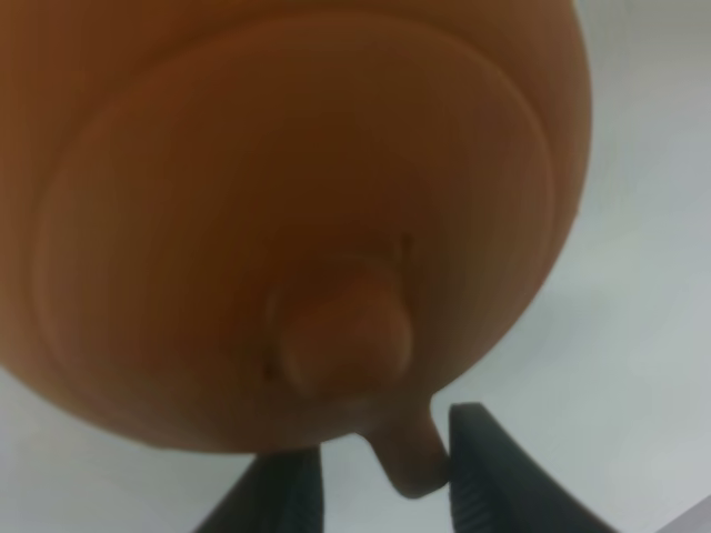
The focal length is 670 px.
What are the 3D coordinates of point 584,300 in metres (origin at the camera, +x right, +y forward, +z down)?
(0.068, 0.196, 0.009)

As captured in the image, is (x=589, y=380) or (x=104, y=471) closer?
(x=104, y=471)

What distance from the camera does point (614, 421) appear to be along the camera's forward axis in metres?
0.24

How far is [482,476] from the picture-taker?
92 millimetres

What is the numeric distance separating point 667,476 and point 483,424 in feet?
0.72

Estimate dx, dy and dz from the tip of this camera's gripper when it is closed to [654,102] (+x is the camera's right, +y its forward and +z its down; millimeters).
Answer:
(66, 39, -70)

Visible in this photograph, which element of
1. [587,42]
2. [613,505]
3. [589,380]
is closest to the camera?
[587,42]

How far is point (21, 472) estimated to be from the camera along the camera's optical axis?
0.17 meters

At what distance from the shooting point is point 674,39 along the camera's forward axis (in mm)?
149

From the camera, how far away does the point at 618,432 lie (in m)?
0.25

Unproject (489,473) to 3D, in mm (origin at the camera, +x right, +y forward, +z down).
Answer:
(18, 91, 27)

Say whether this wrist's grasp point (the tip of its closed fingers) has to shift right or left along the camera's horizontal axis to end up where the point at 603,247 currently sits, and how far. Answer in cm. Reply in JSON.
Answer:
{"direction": "right", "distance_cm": 6.4}

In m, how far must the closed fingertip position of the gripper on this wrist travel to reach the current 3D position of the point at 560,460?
0.15

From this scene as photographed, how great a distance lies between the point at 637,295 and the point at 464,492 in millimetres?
123

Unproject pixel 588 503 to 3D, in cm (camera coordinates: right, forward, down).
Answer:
(9.6, 27.5, 9.5)

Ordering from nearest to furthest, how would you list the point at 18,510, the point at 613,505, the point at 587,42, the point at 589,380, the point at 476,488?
1. the point at 476,488
2. the point at 587,42
3. the point at 18,510
4. the point at 589,380
5. the point at 613,505

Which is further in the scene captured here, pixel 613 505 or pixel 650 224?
pixel 613 505

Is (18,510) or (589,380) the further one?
(589,380)

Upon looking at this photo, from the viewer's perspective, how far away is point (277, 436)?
8.9 centimetres

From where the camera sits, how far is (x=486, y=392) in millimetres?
209

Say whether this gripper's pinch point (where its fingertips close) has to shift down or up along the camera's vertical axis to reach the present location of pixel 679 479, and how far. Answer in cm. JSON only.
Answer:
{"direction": "down", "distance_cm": 5.8}

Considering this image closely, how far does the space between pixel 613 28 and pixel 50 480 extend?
0.17m

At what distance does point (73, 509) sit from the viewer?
183 millimetres

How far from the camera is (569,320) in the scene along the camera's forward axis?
0.656 feet

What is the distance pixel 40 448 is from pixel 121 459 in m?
0.02

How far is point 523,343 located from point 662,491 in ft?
0.46

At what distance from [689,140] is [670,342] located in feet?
0.26
